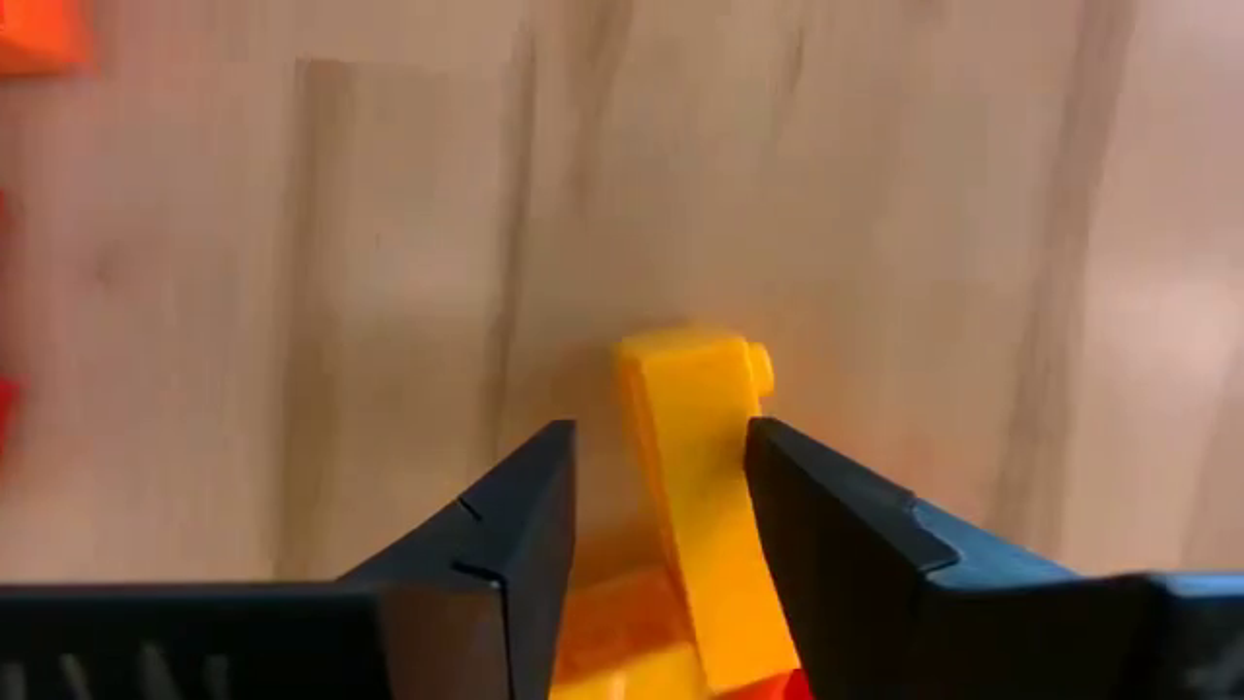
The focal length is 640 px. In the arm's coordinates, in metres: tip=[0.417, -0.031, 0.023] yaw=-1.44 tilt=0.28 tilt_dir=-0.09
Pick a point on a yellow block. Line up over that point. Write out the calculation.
Yellow block: at (694, 489)
Where the gripper would land: (678, 451)
Error right in the image ≈ 0.003 m
Error up in the image ≈ -0.007 m
Image right, in the arm's axes = (cos(yaw), sin(yaw)) = (cos(-1.44), sin(-1.44)) = (0.130, -0.991)
Image up, in the arm's axes = (-sin(yaw), cos(yaw)) = (0.991, 0.130)
Move = error right × image right + error up × image up = 0.003 × (0.130, -0.991) + (-0.007) × (0.991, 0.130) = (-0.007, -0.004) m
Goal = tip + move = (0.417, -0.031) + (-0.007, -0.004) = (0.410, -0.035) m
Distance to move = √((-0.007)² + (-0.004)²) = 0.008 m
Lined up to begin with (within 0.02 m)? 0.008 < 0.02, so yes
